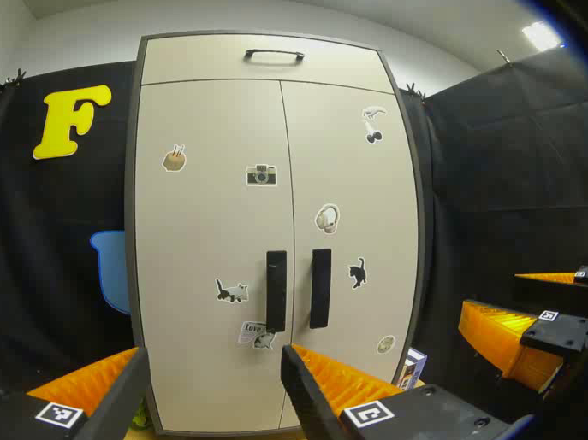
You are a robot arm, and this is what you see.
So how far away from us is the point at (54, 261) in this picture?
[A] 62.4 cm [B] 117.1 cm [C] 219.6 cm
[A]
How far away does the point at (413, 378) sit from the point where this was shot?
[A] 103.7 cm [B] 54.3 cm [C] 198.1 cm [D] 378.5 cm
[B]
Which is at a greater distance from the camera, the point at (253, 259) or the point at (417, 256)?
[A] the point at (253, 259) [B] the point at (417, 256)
[B]
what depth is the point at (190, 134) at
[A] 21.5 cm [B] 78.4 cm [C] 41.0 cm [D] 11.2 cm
[C]
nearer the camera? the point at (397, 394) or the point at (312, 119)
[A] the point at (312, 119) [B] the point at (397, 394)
[B]
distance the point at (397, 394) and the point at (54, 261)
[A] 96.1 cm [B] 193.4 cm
[A]
